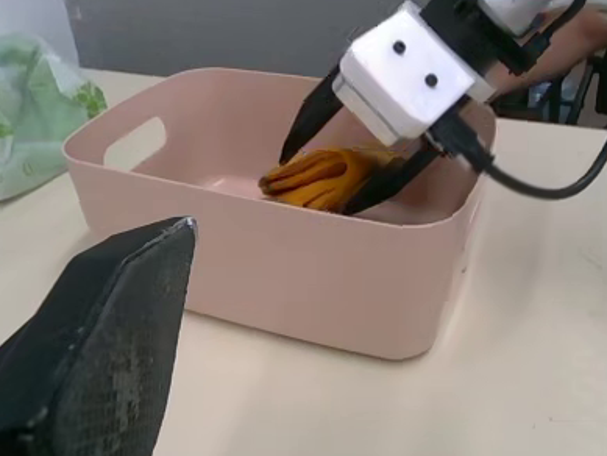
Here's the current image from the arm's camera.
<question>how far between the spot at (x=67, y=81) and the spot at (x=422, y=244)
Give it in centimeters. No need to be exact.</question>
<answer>~40 centimeters.</answer>
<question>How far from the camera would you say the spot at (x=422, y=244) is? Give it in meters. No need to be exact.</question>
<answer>~0.29 meters.</answer>
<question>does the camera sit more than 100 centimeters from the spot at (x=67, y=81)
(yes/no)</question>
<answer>No.</answer>
